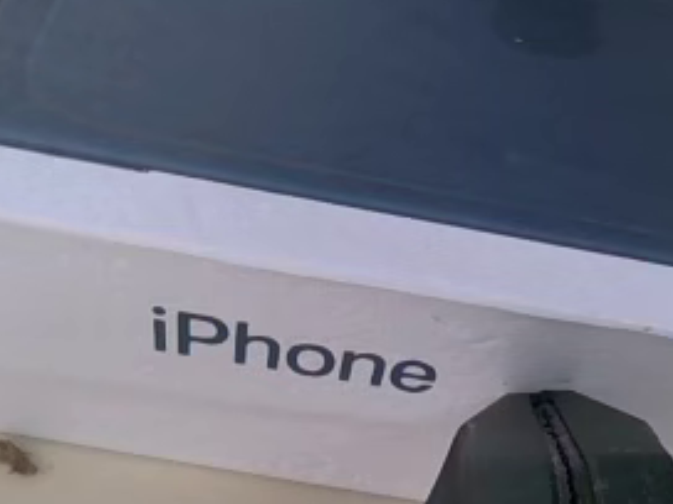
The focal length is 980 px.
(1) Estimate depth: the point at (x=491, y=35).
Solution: 11.4 centimetres
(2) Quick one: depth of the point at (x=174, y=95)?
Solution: 10.0 centimetres
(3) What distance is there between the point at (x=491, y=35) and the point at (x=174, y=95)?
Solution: 3.8 centimetres
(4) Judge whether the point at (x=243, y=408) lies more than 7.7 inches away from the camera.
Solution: no
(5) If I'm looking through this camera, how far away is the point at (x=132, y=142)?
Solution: 9.5 centimetres
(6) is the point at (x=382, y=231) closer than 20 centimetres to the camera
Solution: yes
